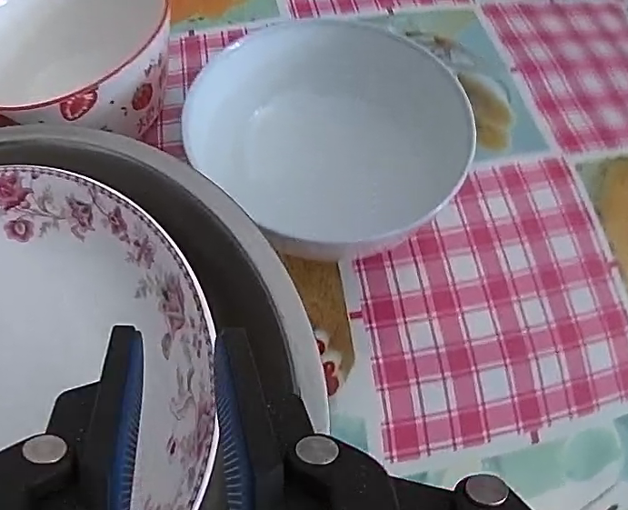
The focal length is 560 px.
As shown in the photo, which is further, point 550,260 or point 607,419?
point 550,260

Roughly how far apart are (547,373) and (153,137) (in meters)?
0.218

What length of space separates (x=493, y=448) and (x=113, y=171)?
177 millimetres

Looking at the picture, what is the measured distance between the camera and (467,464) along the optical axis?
0.198 meters

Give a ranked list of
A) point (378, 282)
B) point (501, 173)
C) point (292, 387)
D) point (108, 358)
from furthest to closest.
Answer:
point (501, 173) > point (378, 282) > point (292, 387) > point (108, 358)

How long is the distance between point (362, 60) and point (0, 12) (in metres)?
0.192

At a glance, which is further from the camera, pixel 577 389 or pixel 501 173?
pixel 501 173

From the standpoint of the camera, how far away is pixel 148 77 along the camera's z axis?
0.231 meters

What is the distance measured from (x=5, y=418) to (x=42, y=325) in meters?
0.038

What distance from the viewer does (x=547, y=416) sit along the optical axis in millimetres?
207

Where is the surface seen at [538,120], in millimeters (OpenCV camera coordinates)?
(125, -67, 280)

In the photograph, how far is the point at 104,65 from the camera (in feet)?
0.911

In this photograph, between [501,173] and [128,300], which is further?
[501,173]

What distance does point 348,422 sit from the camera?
206 mm

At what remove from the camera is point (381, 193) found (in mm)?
223

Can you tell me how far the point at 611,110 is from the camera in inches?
11.28

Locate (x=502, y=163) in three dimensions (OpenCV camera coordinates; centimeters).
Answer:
(9.5, -4.2, 26.6)

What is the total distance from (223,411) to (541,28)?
1.057ft

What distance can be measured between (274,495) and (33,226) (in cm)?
16.3

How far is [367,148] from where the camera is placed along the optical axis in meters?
0.236

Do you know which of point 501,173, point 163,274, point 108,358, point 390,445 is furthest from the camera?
point 501,173

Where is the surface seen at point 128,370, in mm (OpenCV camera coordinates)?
(-34, 23, 101)

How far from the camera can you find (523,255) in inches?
9.52
